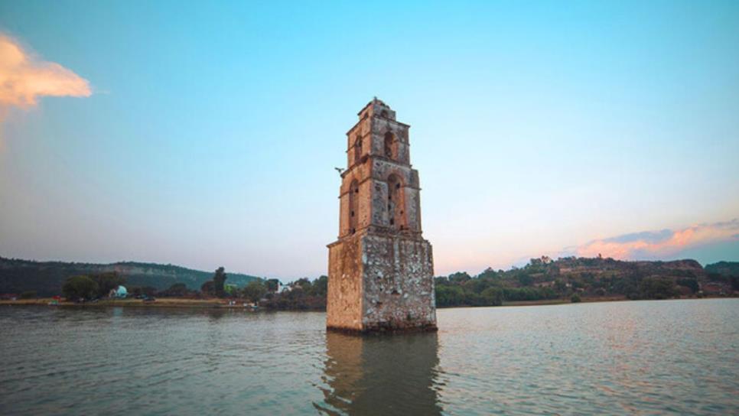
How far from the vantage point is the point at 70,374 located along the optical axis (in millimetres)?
9422

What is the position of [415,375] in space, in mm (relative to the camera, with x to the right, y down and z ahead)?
(1244, 4567, 9203)

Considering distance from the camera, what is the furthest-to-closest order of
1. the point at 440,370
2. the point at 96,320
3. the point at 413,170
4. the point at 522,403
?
1. the point at 96,320
2. the point at 413,170
3. the point at 440,370
4. the point at 522,403

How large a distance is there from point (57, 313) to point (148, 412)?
49.4 meters

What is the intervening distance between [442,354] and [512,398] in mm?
5825

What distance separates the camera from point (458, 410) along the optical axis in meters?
6.36

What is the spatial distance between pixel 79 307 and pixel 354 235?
6588 centimetres

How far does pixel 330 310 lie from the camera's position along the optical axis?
69.9 feet

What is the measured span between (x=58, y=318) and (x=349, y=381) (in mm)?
38963

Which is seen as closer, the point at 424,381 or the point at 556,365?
the point at 424,381

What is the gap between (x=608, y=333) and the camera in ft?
68.3

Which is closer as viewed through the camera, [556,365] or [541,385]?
[541,385]

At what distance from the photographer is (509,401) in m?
6.95

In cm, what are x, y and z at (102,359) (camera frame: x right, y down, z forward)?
(-931, 529, 1173)

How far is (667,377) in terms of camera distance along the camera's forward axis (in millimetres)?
9016

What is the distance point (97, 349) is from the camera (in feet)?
45.8

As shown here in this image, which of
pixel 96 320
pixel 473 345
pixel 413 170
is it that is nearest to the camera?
pixel 473 345

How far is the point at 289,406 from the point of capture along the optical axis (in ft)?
22.0

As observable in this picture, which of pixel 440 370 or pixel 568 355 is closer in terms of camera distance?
pixel 440 370

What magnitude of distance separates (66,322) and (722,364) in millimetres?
40934

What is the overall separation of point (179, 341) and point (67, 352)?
471 centimetres

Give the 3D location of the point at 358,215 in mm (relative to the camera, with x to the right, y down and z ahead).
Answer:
(-720, 472, 21859)

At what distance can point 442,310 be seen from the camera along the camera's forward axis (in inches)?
2918
